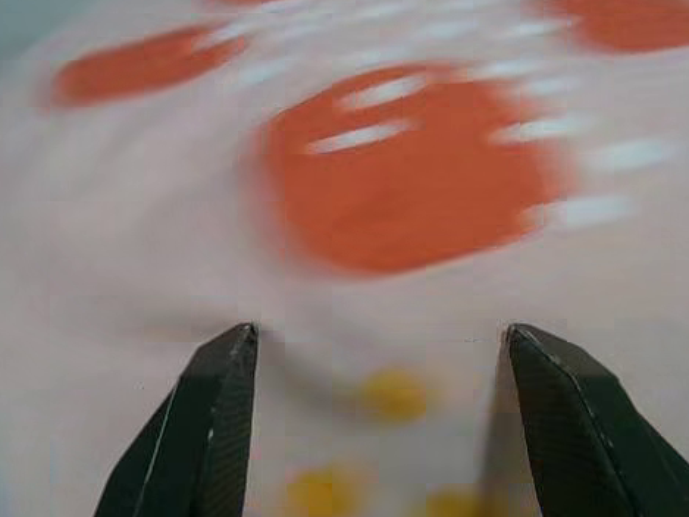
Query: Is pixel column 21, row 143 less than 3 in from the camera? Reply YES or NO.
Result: NO
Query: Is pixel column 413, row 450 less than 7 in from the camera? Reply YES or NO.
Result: YES
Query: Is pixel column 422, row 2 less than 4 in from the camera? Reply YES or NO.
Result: NO
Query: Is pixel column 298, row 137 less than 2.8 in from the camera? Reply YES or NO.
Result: NO
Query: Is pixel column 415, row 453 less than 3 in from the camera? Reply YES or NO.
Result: NO
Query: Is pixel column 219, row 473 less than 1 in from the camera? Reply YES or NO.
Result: NO
